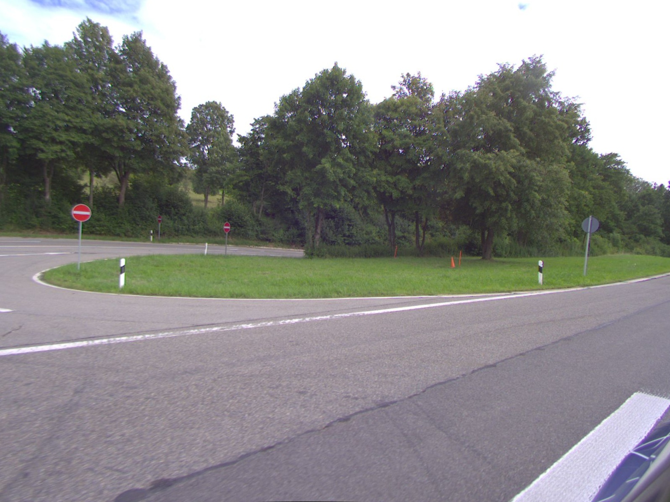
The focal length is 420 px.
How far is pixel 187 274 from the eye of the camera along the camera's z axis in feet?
60.1

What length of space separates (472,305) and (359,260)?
61.4 ft

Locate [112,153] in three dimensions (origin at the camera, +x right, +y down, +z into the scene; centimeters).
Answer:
(-2135, -905, 3861)

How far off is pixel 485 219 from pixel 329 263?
53.7 ft

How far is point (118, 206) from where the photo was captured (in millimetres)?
38623

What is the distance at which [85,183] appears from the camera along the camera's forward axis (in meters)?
40.3

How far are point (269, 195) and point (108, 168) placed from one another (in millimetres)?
18804

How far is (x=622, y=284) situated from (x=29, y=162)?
136 feet

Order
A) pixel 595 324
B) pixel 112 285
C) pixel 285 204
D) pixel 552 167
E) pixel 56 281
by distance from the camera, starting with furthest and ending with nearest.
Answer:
pixel 285 204 > pixel 552 167 > pixel 56 281 > pixel 112 285 > pixel 595 324

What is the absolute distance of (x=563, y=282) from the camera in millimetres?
17378

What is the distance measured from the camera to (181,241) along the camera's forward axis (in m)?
40.7

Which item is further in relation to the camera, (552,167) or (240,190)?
(240,190)

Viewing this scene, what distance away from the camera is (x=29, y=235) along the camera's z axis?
31.3 m

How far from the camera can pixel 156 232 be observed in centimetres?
4039

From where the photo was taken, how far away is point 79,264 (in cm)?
1948

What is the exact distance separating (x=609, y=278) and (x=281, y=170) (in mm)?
24285

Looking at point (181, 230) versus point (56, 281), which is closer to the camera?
point (56, 281)

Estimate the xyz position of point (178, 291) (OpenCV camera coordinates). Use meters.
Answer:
(-4.79, 1.20, 12.44)

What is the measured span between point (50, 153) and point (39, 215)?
252 inches

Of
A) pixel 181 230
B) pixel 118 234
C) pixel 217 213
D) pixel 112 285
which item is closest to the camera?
pixel 112 285

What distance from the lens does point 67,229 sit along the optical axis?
1396 inches

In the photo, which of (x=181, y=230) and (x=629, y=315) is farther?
(x=181, y=230)

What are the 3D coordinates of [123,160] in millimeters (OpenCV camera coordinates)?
(-18768, -7780, 35705)
